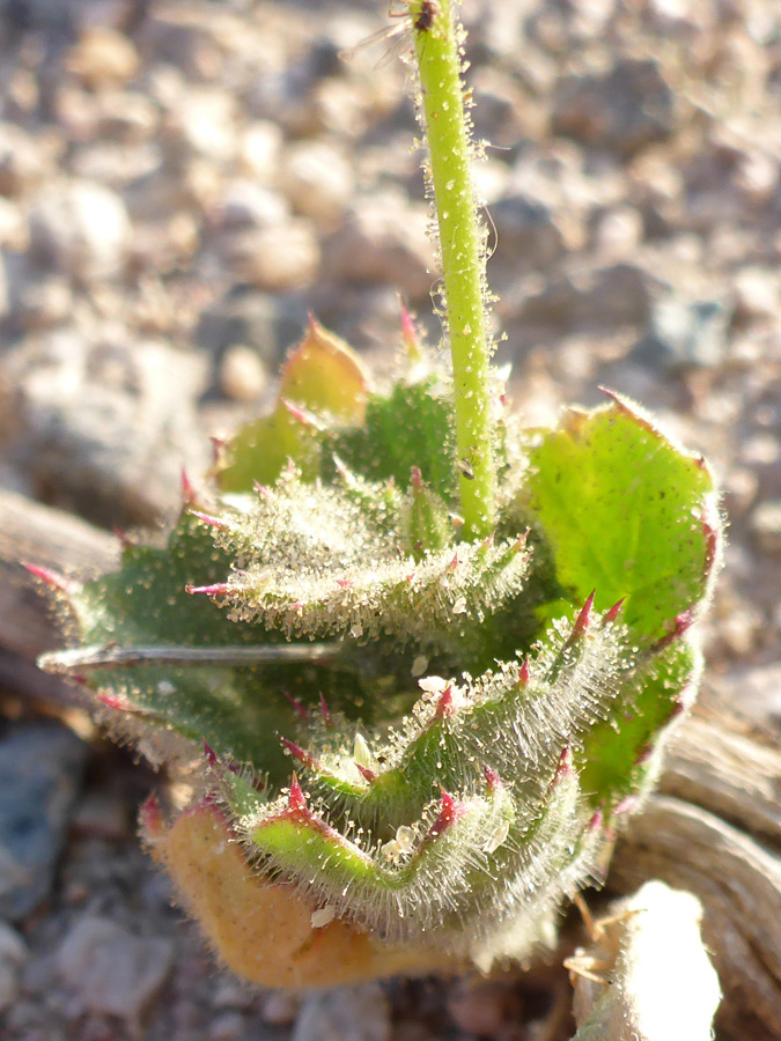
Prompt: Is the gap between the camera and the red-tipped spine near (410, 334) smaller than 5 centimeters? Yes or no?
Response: no

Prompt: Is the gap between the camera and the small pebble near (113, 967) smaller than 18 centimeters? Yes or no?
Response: yes

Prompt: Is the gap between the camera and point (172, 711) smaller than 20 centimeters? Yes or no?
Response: yes

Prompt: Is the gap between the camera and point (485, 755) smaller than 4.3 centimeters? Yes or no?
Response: no

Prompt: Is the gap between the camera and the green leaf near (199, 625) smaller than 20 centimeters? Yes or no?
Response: yes

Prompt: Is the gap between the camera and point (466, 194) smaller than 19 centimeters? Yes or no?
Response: yes

